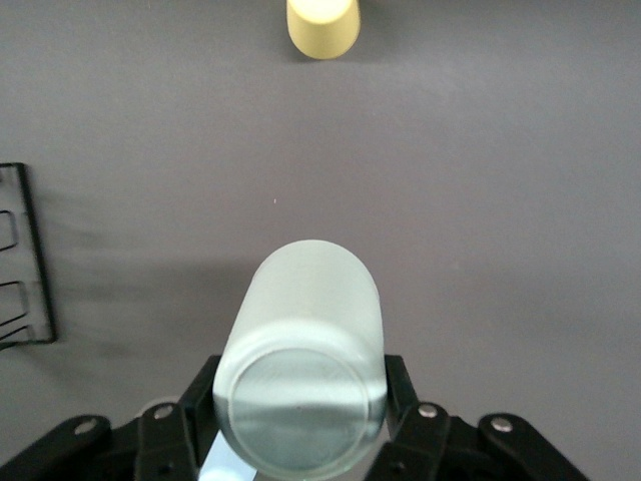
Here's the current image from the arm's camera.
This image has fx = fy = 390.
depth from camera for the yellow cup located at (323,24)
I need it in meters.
0.336 meters.

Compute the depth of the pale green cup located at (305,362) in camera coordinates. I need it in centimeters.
12.2 centimeters.

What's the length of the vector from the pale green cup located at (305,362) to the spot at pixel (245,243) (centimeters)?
35.3 centimeters.

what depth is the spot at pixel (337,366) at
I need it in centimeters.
12.2 centimeters.

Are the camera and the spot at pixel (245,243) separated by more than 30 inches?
No.

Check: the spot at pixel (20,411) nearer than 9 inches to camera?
No.

